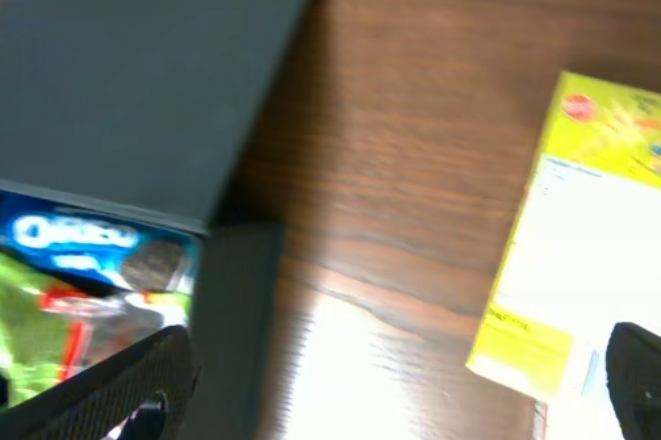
Question: which way to slide the green packet at (57,329) so it lines up with the gripper, left or right in the photo?
Answer: right

Question: Considering only the image's vertical axis, to reach the Oreo packet at (68,241), which way does the lid at (129,53) need to move?
Answer: down

Question: In terms of horizontal position, is the gripper to the right of the lid at (129,53)? Answer yes or no.
Answer: yes

Question: How far should the Oreo packet at (68,241) move left/right, up/down and forward/back, in the camera's frame, to reach where the green packet at (57,329) is? Answer in cm.
Answer: 1.7cm to the left, 5.5cm down, 1.3cm forward

Question: Does pushing the gripper 40cm ahead make its fingertips undershoot the lid at (129,53)? Answer yes or no.
Answer: no

